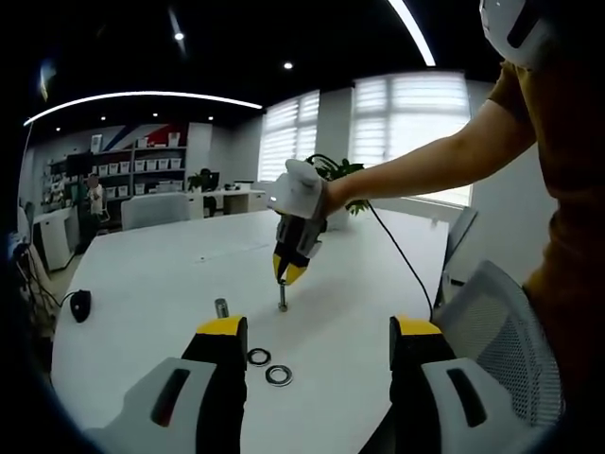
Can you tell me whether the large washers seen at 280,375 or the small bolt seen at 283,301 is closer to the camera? the large washers
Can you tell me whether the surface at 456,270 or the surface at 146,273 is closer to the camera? the surface at 146,273
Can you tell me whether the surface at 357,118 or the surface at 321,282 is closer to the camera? the surface at 321,282
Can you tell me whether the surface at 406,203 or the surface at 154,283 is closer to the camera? the surface at 154,283
